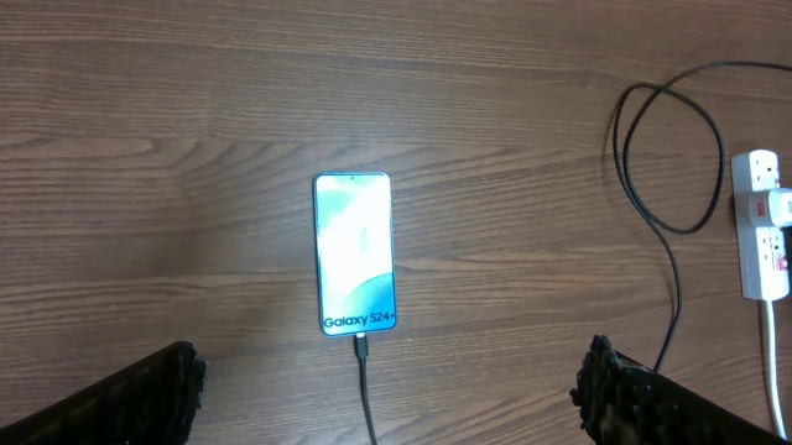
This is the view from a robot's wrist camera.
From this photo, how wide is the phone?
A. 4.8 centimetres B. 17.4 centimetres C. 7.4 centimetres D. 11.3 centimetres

C

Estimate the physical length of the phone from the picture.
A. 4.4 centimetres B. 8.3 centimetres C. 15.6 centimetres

C

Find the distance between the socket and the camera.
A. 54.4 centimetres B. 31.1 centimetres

A

